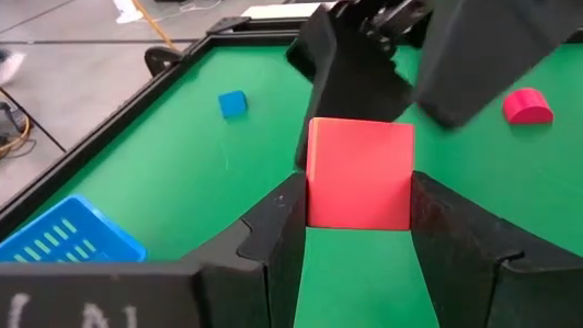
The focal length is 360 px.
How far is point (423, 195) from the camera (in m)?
0.091
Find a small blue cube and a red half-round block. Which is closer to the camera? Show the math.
Small blue cube: pixel (231, 101), depth ≈ 42.8 cm
Red half-round block: pixel (526, 108), depth ≈ 32.2 cm
Comparison: 32.2 < 42.8
Closer: red half-round block
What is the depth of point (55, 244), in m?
0.271
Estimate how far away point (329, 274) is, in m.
0.251
